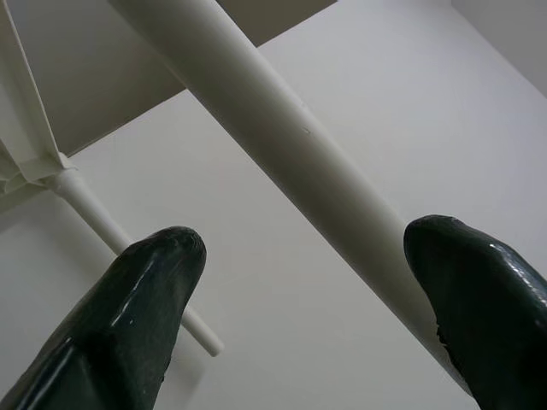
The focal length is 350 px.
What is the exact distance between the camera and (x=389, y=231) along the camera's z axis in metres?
0.10

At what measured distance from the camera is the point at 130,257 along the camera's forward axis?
0.239 ft

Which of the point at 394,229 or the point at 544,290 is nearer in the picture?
the point at 544,290

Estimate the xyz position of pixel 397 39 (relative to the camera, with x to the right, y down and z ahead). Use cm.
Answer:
(28.7, -36.7, 78.4)

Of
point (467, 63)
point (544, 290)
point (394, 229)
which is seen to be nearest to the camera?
point (544, 290)

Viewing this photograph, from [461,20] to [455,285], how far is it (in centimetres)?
100.8

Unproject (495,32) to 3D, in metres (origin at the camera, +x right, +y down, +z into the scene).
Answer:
(0.552, -0.415, 0.851)

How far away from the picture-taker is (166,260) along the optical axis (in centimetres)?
7.4

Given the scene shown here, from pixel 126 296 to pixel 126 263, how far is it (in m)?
0.01

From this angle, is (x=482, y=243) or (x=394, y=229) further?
(x=394, y=229)

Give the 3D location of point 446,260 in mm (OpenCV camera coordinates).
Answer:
(39, 13, 78)

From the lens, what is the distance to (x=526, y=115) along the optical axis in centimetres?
81.3

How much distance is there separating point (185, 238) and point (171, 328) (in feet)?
0.07

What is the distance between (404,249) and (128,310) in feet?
0.25

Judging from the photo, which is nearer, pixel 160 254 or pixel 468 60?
pixel 160 254

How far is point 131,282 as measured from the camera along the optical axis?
0.211ft

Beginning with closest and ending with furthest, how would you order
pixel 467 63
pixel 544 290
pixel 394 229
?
pixel 544 290, pixel 394 229, pixel 467 63

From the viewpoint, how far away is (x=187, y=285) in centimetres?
9.0

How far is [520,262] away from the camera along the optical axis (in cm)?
6.7

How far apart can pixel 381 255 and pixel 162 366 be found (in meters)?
0.07

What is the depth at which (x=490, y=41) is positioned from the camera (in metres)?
0.86

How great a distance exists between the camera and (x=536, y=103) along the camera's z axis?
83.1 cm
